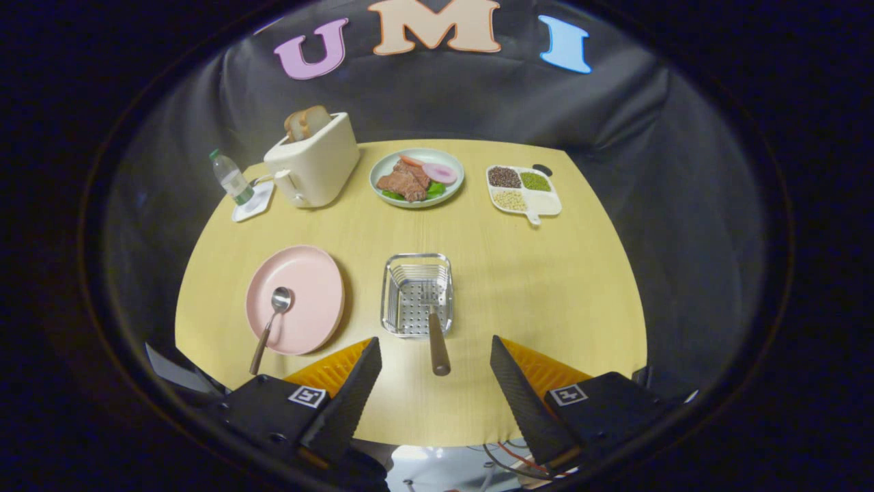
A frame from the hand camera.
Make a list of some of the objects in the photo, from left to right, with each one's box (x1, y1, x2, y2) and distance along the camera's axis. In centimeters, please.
1. pink plate: [246, 245, 344, 355], 33.9 cm
2. spoon with wooden handle: [250, 286, 292, 375], 30.8 cm
3. white toaster: [264, 113, 360, 208], 34.5 cm
4. bread slice: [285, 105, 331, 141], 30.8 cm
5. raw meat: [376, 171, 427, 202], 41.5 cm
6. metal wire basket: [380, 254, 453, 338], 33.2 cm
7. white divided tray: [486, 166, 562, 226], 43.2 cm

